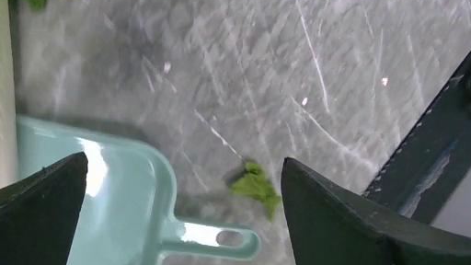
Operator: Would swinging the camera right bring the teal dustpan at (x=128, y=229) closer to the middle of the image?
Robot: no
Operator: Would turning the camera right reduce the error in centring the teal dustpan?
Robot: no
